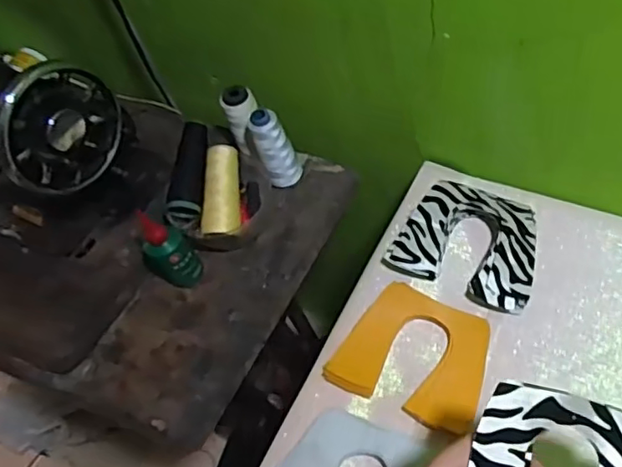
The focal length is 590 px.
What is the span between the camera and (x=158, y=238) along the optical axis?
0.702m

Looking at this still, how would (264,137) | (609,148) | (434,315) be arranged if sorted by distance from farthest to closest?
(264,137) → (434,315) → (609,148)

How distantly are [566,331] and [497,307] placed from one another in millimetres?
79

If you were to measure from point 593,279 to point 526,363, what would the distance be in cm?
12.9

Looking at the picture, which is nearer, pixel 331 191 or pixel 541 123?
pixel 541 123

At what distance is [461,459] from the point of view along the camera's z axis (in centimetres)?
38.2

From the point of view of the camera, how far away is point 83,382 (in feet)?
2.371

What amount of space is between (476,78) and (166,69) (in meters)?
0.456

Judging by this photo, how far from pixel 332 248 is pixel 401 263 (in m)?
0.529

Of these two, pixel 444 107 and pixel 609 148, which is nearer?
pixel 609 148

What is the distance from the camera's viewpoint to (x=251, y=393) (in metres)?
1.403

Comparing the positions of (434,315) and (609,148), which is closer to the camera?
(609,148)

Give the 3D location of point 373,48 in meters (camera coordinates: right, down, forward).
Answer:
(0.077, -0.218, 0.703)

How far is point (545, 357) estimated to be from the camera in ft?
1.936

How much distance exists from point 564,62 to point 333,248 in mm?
710

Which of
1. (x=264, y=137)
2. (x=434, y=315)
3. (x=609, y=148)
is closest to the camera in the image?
(x=609, y=148)

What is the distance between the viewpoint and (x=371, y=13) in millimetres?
655

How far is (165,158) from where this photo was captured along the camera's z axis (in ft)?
2.825

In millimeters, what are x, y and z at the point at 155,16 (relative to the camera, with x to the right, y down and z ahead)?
(-189, -281, 836)

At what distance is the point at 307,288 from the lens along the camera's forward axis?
4.024 feet

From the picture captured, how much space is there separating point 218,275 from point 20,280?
0.229 metres

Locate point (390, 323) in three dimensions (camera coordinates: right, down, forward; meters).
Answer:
(0.090, 0.098, 0.646)

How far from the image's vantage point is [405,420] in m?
0.594
